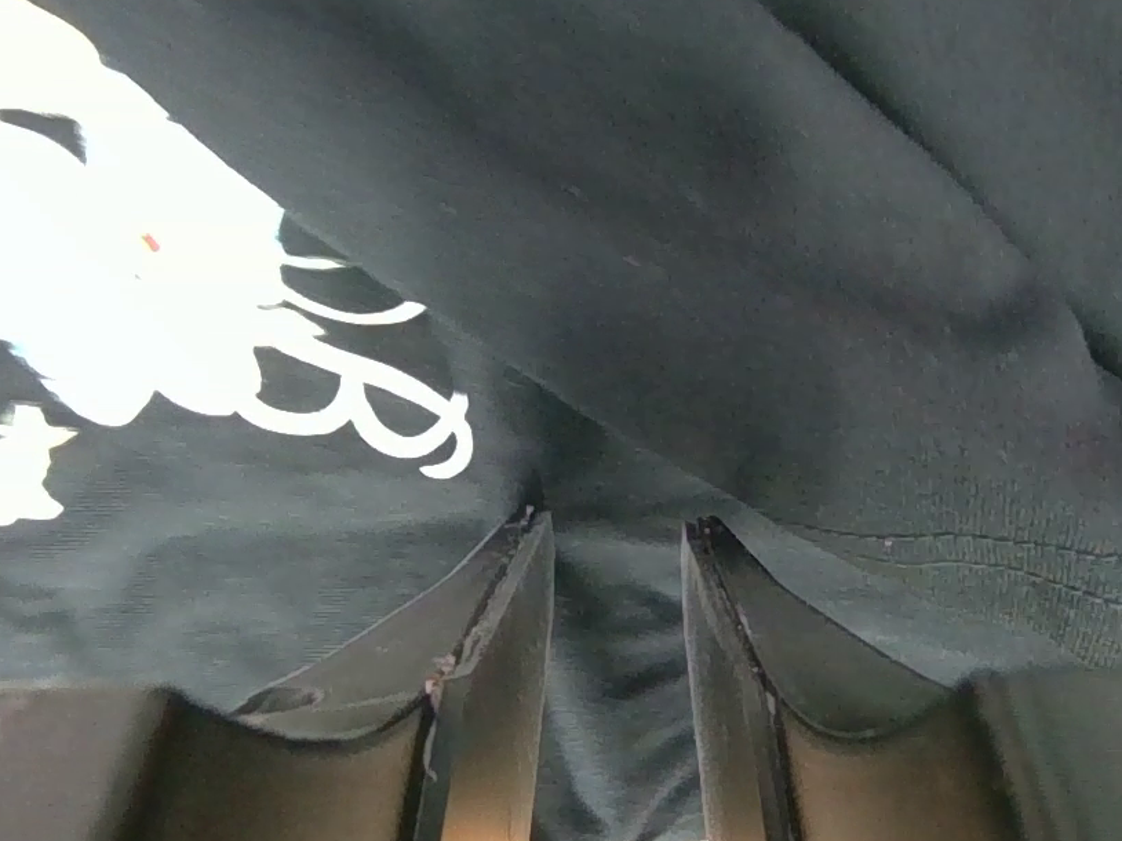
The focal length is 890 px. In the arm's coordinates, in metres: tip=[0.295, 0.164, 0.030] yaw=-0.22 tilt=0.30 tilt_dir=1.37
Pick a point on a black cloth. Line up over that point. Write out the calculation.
Black cloth: pixel (942, 250)
Spot straight below the gripper: (613, 486)
Offset right in the image ≈ 0.048 m
Offset up in the image ≈ 0.046 m
Image right, in the arm's axes = (cos(yaw), sin(yaw)) = (cos(-0.22), sin(-0.22)) = (0.976, -0.218)
Image up, in the arm's axes = (-sin(yaw), cos(yaw)) = (0.218, 0.976)
Move = offset right × image right + offset up × image up = 0.048 × (0.976, -0.218) + 0.046 × (0.218, 0.976) = (0.057, 0.034) m
Goal = tip + move = (0.295, 0.164) + (0.057, 0.034) = (0.352, 0.198) m
Length of the move = √(0.057² + 0.034²) = 0.066 m
Lined up before moving (within 0.02 m)? 0.066 ≥ 0.02, so no
